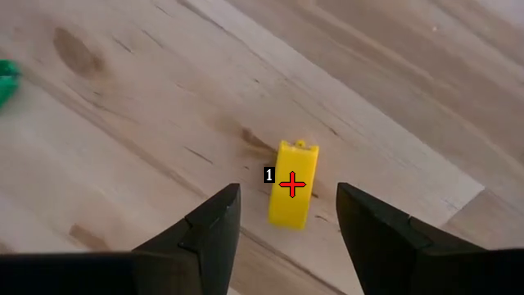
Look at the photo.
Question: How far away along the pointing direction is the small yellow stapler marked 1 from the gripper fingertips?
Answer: 0.4 in.

